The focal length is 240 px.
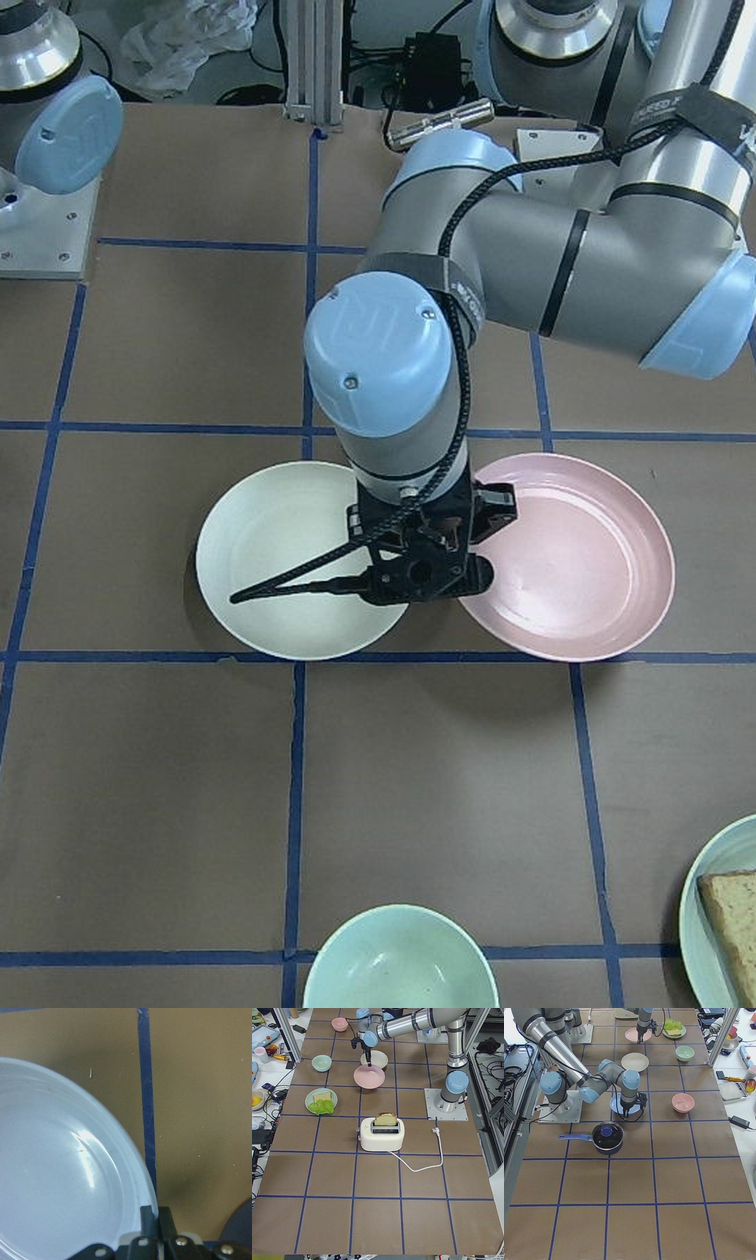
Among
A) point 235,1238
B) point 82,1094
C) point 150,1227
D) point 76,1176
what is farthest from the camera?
point 235,1238

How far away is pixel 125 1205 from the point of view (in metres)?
0.179

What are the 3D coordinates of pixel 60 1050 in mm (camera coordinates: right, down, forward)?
(-57, -73, 216)

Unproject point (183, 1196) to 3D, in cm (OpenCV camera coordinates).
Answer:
(5.6, 6.1, 23.6)

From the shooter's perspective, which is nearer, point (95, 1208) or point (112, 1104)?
point (95, 1208)

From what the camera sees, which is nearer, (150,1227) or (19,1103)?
(150,1227)

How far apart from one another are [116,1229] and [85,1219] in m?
0.025

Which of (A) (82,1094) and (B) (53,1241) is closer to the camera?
(A) (82,1094)

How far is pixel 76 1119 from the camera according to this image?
6.51 inches

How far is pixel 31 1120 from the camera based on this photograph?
174 mm

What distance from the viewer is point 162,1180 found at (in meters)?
0.234

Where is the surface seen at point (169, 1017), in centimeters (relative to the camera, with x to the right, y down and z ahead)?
(3.6, -9.4, 19.7)

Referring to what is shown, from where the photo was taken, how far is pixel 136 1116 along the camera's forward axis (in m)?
0.222

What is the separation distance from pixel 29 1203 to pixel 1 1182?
27 millimetres

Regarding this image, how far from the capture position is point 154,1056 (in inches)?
8.12

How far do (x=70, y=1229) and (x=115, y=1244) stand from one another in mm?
38

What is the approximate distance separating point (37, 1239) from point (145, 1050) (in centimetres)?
18.0

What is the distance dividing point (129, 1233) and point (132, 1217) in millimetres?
46

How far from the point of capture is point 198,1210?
0.237 metres

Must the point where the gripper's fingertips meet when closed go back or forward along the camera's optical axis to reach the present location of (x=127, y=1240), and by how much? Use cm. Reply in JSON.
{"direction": "back", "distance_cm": 3.5}

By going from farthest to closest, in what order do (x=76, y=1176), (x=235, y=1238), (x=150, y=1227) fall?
(x=235, y=1238) > (x=76, y=1176) > (x=150, y=1227)

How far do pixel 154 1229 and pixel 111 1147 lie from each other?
0.062 meters

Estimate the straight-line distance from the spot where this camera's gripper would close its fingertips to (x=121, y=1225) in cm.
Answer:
3.7

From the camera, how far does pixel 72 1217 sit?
0.632 ft

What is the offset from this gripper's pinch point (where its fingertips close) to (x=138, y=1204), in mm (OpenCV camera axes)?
(-10, -8, 12)

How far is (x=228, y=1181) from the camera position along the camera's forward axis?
226 millimetres

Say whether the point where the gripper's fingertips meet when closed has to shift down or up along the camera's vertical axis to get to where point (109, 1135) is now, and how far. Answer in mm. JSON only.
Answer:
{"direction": "up", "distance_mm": 56}
